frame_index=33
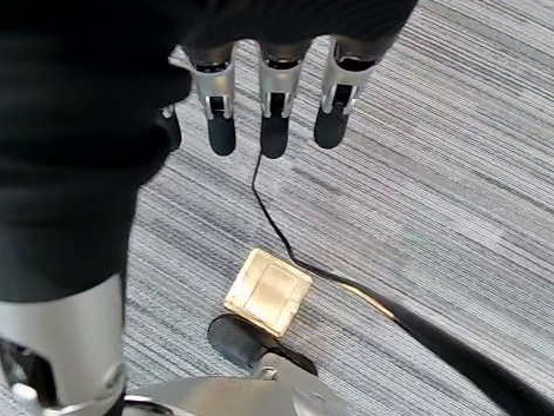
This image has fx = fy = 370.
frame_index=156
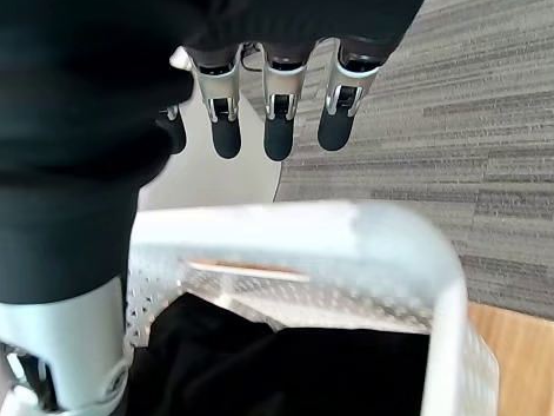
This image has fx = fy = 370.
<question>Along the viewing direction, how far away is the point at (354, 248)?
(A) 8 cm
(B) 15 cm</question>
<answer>(B) 15 cm</answer>
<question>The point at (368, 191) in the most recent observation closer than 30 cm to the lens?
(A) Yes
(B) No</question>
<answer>(B) No</answer>
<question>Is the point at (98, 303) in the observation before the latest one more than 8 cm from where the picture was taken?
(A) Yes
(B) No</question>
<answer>(B) No</answer>
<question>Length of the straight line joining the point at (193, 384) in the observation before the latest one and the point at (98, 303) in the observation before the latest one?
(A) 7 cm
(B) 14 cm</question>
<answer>(B) 14 cm</answer>
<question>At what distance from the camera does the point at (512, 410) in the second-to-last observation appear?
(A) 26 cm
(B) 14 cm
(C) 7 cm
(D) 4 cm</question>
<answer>(C) 7 cm</answer>
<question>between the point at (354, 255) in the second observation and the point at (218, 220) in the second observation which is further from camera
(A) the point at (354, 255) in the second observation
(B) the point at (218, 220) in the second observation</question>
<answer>(B) the point at (218, 220) in the second observation</answer>
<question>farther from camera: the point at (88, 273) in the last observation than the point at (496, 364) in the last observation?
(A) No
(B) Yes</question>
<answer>(A) No</answer>
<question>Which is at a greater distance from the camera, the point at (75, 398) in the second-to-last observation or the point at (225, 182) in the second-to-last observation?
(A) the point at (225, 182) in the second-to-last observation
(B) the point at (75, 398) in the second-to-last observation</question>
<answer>(A) the point at (225, 182) in the second-to-last observation</answer>
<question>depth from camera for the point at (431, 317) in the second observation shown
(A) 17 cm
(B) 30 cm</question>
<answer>(A) 17 cm</answer>
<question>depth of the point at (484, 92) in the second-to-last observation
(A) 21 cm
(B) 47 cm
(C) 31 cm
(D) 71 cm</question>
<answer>(D) 71 cm</answer>
